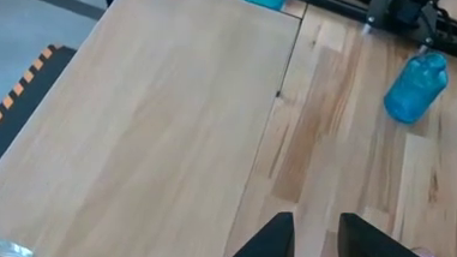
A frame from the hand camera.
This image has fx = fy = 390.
open gripper how much for the blue vase @ [420, 83]? Approx. 6.0 cm
What's the span of the blue vase @ [420, 83] along its longest direction? Approx. 11.3 cm
I'd like the distance from the camera to the blue vase @ [420, 83]. Approx. 54.7 cm
